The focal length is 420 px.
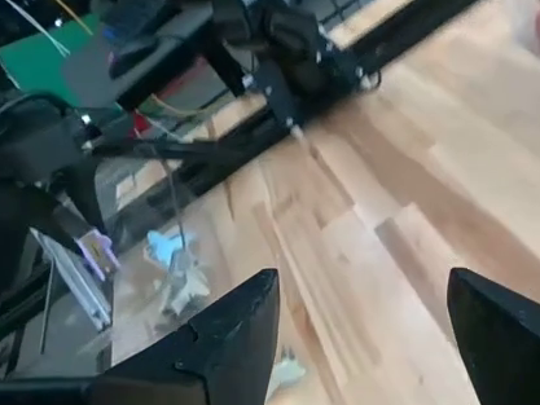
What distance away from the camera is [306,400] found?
317mm

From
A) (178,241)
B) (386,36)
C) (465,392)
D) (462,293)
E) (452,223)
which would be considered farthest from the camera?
(386,36)

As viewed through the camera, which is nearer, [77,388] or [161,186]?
[77,388]

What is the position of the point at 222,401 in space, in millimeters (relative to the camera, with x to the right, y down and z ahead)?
(-7, 31, 66)

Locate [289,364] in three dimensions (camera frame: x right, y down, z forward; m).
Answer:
(0.016, 0.124, 0.321)

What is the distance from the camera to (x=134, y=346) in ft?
1.537

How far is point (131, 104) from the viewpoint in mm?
907

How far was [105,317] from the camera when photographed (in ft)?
1.727

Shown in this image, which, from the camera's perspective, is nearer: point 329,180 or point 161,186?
point 329,180

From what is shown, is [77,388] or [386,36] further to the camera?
[386,36]

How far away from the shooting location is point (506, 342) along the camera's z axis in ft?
0.236

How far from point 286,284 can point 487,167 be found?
0.213m

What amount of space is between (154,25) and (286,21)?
0.563m

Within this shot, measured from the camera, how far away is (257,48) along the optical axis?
19.63 inches

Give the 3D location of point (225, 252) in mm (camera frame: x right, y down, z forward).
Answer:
(-47, 57, 481)

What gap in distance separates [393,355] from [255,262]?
0.611 ft

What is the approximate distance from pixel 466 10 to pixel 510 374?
22.10 inches

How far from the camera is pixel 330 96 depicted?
21.27 inches

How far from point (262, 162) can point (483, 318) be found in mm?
484

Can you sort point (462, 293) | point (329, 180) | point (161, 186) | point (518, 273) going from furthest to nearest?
point (161, 186), point (329, 180), point (518, 273), point (462, 293)

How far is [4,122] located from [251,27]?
0.253 m

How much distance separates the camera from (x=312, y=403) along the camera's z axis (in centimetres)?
31.2

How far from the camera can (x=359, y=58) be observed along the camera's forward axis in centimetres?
54.4
